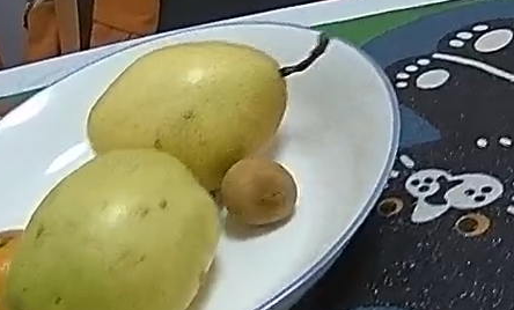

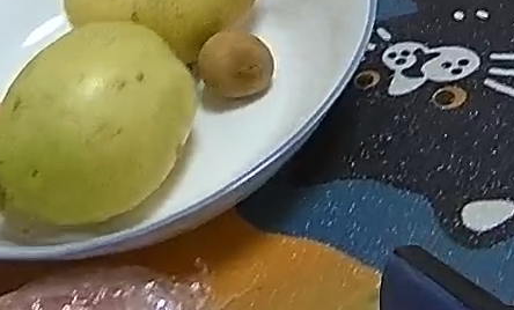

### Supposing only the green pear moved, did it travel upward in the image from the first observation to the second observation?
Yes

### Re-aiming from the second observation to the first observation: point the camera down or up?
Up

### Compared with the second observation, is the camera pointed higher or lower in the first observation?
Higher

